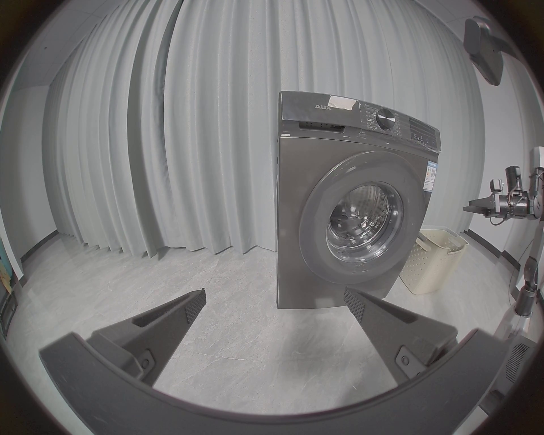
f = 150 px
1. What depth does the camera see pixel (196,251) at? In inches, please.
approx. 42.2 inches
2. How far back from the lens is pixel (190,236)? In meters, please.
approx. 1.012 meters
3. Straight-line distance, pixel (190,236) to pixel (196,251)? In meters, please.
approx. 0.145 meters
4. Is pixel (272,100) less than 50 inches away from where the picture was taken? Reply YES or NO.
YES
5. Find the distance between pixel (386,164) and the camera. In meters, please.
approx. 0.360 meters
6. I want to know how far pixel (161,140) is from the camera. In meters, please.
approx. 0.729 meters
